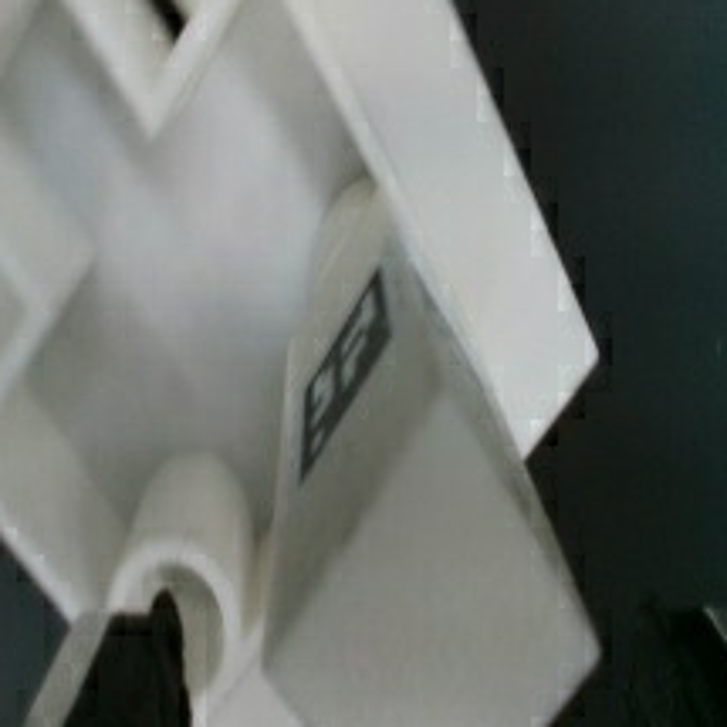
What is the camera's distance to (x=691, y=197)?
0.152 meters

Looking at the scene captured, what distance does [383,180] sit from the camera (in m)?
0.117

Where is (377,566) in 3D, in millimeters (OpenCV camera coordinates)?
(2, 14, 65)

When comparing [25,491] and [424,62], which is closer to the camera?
[424,62]

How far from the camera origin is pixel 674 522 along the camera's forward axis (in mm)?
177

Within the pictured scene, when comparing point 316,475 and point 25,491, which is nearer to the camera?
point 316,475

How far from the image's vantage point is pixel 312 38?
0.110m

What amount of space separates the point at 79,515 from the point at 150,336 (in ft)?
0.112

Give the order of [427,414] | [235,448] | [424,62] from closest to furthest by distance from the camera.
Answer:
[427,414] → [424,62] → [235,448]

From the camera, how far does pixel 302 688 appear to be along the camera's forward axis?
68 millimetres

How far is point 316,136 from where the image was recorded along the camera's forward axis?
0.459 ft

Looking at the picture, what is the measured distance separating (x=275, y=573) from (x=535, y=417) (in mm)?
77

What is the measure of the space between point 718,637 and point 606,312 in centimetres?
9.7

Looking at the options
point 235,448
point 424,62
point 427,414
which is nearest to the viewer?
point 427,414

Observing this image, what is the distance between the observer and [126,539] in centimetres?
16.0

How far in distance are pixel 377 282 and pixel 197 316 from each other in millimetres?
71

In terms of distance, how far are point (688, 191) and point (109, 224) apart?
160mm

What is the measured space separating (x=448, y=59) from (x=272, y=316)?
0.210 feet

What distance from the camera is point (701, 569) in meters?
0.182

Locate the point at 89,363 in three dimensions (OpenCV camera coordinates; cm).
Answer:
(-7.5, 0.0, 14.9)

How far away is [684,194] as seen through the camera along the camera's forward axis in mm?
152

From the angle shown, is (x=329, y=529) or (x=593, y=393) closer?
(x=329, y=529)

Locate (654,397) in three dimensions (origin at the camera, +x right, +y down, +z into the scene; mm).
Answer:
(91, 6, 166)
